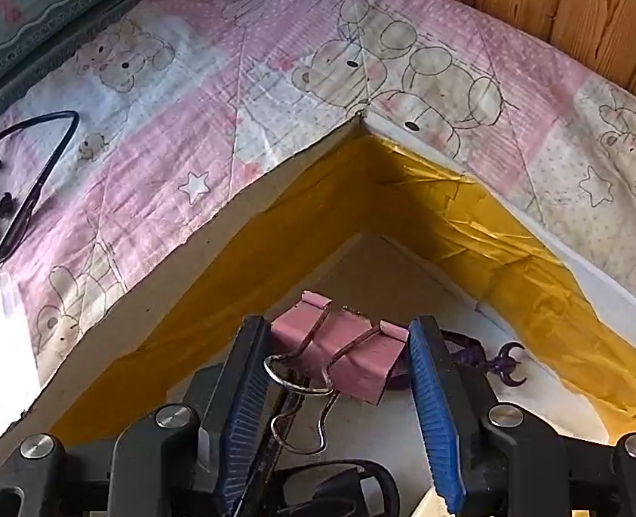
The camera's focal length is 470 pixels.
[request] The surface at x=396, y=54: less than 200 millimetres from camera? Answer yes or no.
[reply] no
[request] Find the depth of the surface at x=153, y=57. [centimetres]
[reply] approx. 43.2 centimetres
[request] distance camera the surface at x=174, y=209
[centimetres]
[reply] approx. 34.9 centimetres
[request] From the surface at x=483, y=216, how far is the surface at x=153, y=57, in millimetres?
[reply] approx. 389 millimetres
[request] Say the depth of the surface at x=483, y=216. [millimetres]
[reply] approx. 200 millimetres
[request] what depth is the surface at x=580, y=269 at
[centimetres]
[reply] approx. 17.1 centimetres
